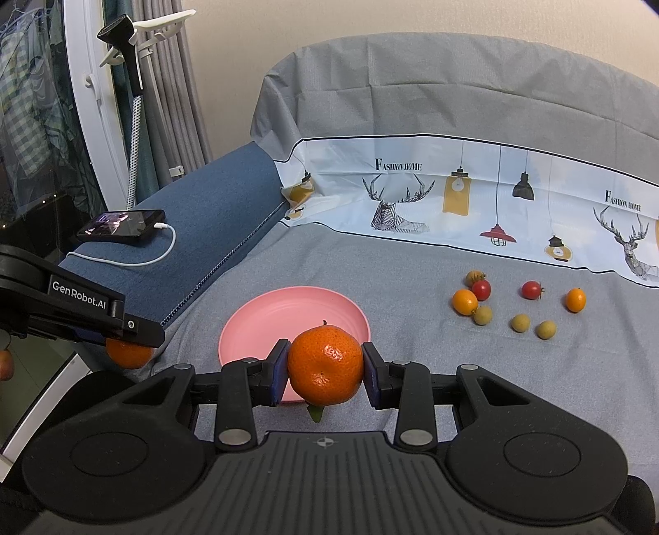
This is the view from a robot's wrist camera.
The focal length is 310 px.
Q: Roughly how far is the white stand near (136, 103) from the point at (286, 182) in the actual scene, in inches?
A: 20.0 inches.
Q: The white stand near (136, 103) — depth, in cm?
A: 62.8 centimetres.
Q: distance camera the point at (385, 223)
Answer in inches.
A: 25.1 inches.
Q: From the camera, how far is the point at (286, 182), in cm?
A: 67.3 centimetres.
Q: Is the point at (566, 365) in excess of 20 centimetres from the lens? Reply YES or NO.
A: YES.
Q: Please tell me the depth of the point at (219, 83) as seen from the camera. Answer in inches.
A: 35.3 inches.
